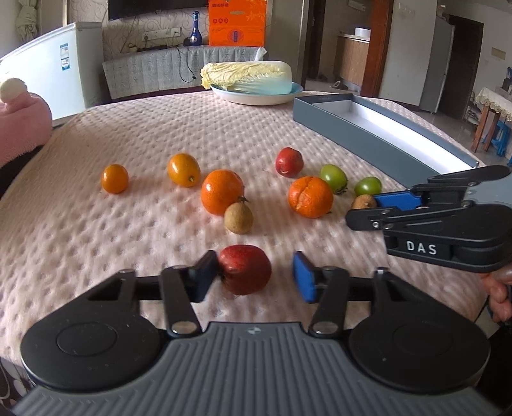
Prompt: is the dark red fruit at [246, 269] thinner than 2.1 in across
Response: yep

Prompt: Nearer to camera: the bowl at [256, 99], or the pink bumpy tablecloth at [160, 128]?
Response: The pink bumpy tablecloth.

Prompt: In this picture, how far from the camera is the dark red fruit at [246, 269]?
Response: The dark red fruit at [246, 269] sits about 13.7 cm away.

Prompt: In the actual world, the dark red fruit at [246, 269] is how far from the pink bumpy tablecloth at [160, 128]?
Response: Roughly 30.8 cm.

